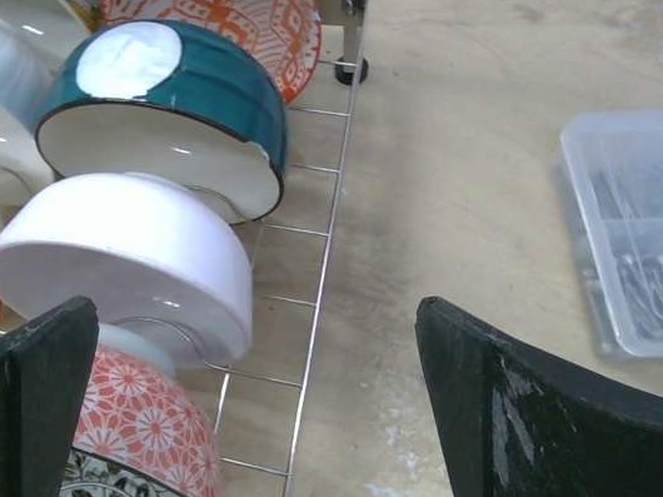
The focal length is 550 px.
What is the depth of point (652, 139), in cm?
29.1
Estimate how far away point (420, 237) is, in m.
0.322
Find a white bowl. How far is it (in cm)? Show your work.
Location: (116, 240)
Opposite edges: (6, 227), (250, 285)
Size in pixels = √((250 − 6)² + (285 − 227)²) = 251 px
True size ≈ 9.3 cm
Distance = focal length × true size / size in pixels = 550 × 9.3 / 251 = 20.4 cm
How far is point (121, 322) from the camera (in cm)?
22.4
